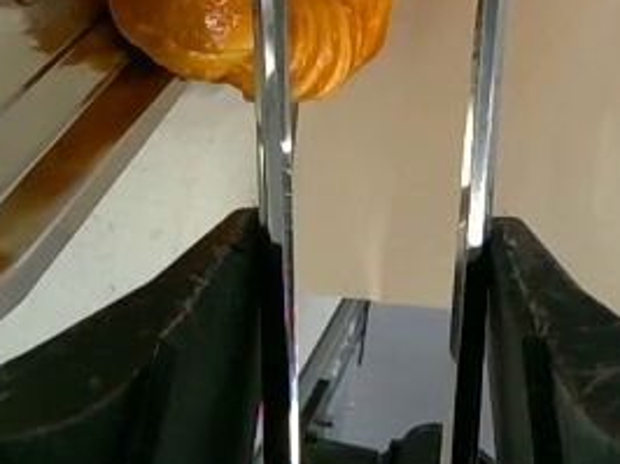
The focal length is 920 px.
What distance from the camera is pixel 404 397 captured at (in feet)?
3.38

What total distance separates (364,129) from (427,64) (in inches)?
1.92

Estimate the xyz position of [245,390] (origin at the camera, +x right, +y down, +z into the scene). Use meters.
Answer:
(-0.008, 0.020, 0.123)

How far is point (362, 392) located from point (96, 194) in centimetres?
80.0

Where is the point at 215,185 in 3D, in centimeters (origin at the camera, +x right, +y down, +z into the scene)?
(-4.2, -2.2, 42.2)

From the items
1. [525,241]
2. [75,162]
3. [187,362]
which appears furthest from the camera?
[75,162]

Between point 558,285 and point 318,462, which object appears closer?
point 558,285

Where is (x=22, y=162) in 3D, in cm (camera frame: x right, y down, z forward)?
(-7.6, -1.9, 25.1)

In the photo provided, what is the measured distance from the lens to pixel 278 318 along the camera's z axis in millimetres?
140

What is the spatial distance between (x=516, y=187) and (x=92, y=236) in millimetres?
250

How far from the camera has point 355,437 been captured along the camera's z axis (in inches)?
41.60

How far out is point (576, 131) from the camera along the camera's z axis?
18.43 inches

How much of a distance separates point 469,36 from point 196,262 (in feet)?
1.24

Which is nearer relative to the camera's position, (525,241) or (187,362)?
(187,362)

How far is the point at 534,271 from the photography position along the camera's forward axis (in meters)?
0.11

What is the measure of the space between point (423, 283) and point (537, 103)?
11.7cm

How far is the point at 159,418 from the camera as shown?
0.276 ft

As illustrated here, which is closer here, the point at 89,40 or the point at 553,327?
the point at 553,327

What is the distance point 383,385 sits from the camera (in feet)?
3.39

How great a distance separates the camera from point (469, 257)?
13.2 centimetres

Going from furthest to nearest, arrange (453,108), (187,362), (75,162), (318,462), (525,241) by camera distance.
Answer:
1. (318,462)
2. (453,108)
3. (75,162)
4. (525,241)
5. (187,362)

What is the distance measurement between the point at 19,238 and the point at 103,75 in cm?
6.6

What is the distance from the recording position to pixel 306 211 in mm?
510
